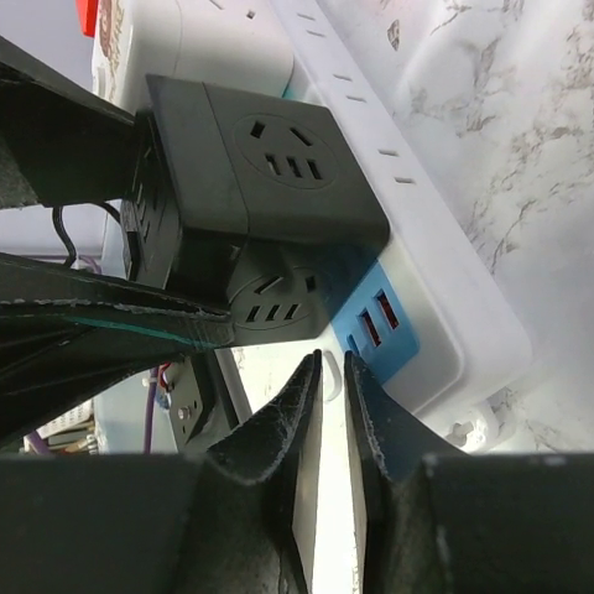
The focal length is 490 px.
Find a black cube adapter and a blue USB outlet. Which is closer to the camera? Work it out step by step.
Black cube adapter: pixel (253, 215), depth ≈ 11.3 cm
Blue USB outlet: pixel (371, 327), depth ≈ 14.7 cm
Compare the depths: 11.3 < 14.7
Closer to the camera: black cube adapter
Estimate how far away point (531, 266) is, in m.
0.135
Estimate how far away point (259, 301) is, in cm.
13.5
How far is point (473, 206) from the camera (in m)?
0.151
